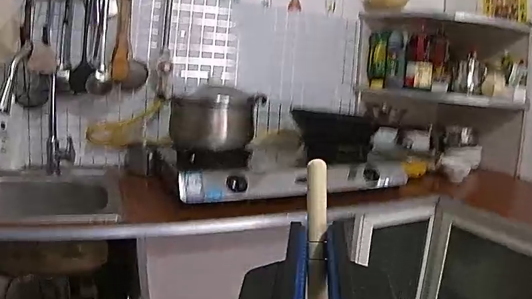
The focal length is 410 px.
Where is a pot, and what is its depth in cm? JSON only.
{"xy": [210, 120], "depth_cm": 106.7}
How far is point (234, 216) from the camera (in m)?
0.94
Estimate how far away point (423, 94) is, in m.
1.58
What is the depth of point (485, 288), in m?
1.13
